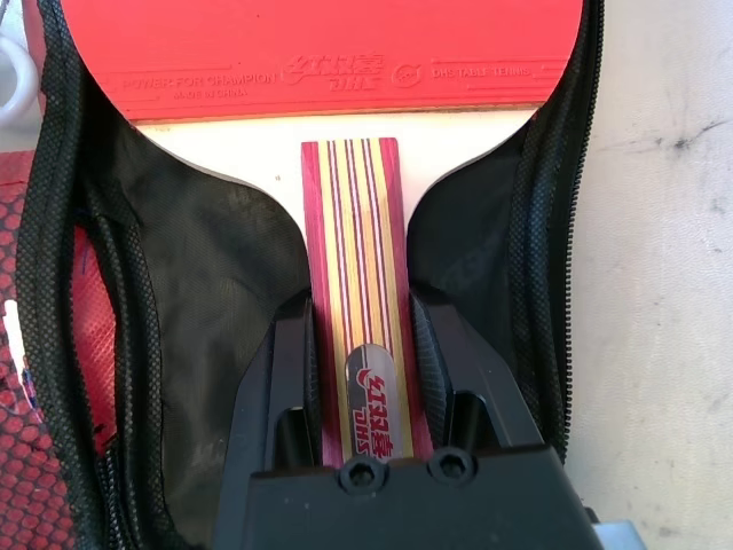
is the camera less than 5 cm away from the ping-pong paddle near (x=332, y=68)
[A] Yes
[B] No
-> [B]
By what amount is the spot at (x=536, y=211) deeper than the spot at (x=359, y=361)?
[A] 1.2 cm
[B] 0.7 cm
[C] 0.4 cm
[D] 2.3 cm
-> [D]
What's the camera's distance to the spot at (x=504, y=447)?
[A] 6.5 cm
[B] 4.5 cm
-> [A]
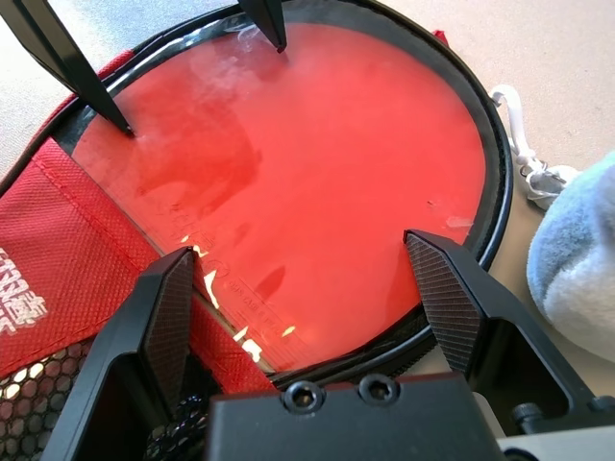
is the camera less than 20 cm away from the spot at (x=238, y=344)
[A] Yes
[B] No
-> [A]
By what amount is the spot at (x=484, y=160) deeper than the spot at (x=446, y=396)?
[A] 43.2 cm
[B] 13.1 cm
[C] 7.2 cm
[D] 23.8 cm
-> [C]
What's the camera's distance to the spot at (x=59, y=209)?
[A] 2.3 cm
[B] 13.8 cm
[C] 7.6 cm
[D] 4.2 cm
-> [B]
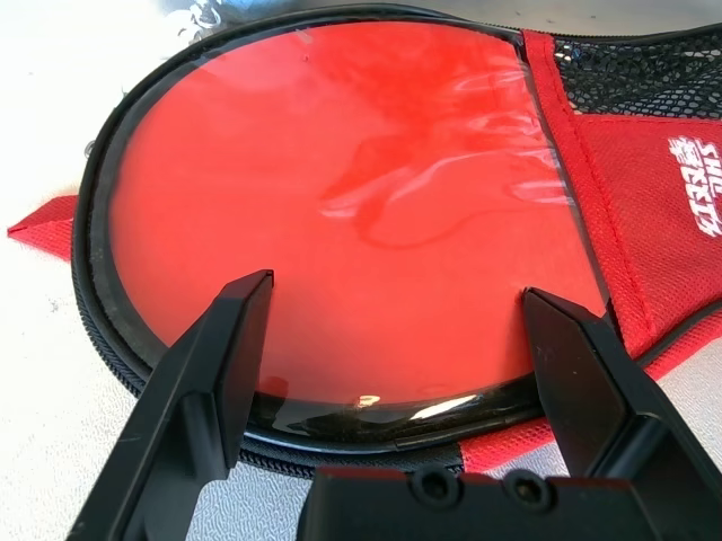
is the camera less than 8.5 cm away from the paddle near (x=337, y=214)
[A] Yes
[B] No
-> [B]
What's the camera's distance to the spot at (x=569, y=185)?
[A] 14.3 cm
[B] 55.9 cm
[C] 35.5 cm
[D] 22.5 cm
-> [A]
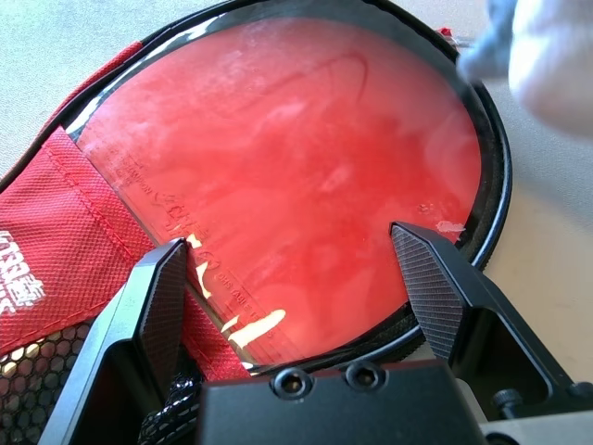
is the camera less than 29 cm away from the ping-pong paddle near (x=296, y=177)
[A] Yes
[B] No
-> [A]
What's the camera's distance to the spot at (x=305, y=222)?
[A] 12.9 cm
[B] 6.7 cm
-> [A]
